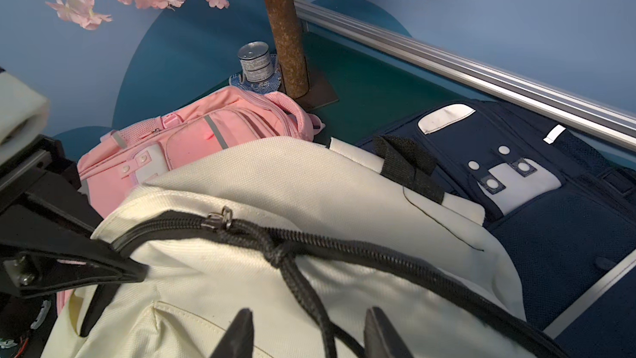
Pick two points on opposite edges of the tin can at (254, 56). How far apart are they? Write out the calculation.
True size ~ 9.9 cm
Opposite edges: (251, 42), (260, 81)
Size in pixels = sqrt((260 - 251)**2 + (81 - 42)**2) = 40 px
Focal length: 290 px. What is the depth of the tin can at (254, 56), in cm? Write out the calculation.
Depth = focal length * true size / size in pixels = 290 * 9.9 / 40 = 71.8 cm
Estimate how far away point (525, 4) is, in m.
0.43
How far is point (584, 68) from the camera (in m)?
0.42
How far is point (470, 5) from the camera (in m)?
0.49
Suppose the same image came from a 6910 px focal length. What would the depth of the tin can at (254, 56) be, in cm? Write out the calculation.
Depth = focal length * true size / size in pixels = 6910 * 9.9 / 40 = 1710.2 cm
